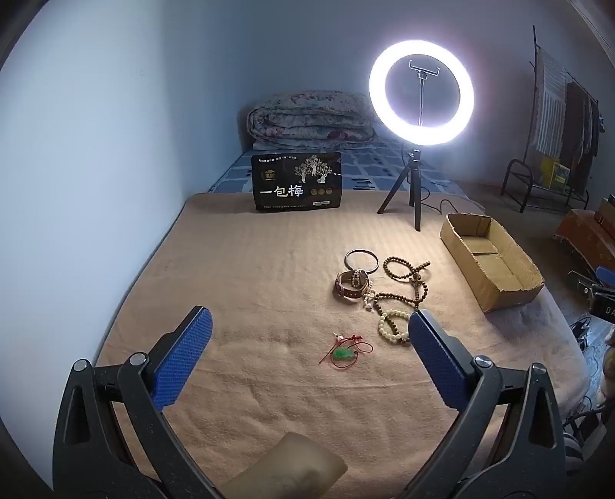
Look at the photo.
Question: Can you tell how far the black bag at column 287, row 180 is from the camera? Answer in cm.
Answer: 59.5

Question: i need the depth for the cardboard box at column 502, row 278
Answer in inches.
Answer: 15.2

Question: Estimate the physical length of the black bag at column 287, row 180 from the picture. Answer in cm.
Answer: 23.3

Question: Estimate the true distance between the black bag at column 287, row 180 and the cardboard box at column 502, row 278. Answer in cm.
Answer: 57.8

